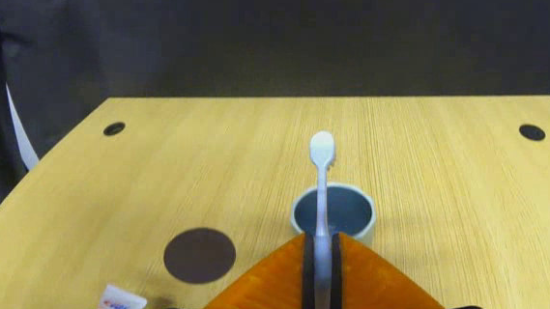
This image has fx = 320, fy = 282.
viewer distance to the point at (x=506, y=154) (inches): 15
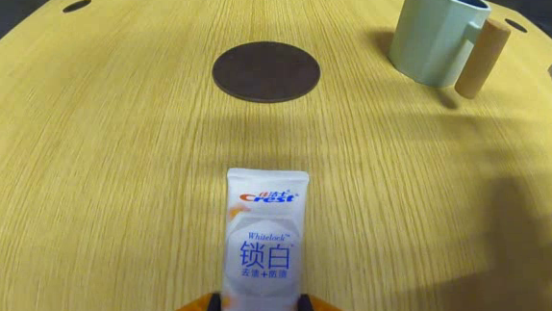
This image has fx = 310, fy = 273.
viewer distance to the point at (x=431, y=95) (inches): 10
